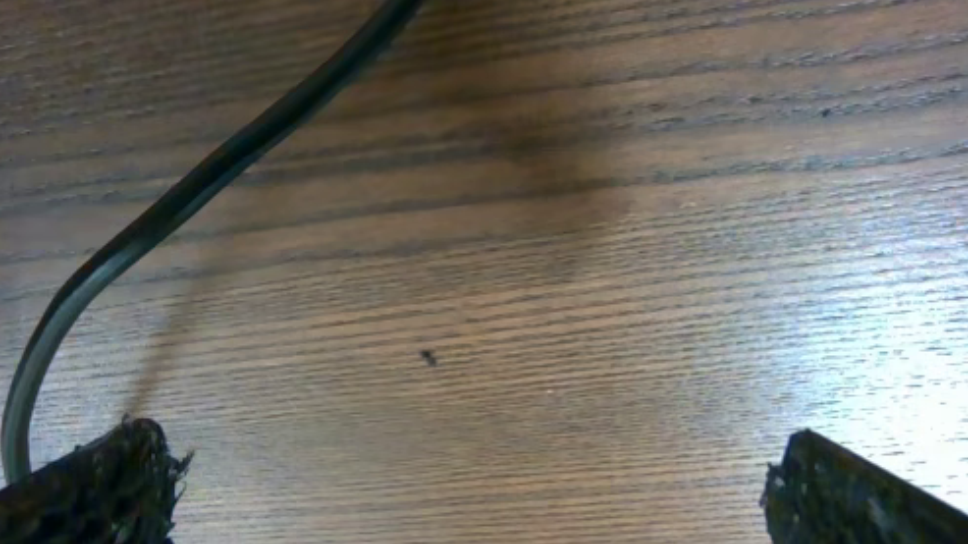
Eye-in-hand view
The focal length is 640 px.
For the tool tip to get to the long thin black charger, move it 44 millimeters to the left, 34 millimeters up and 50 millimeters forward.
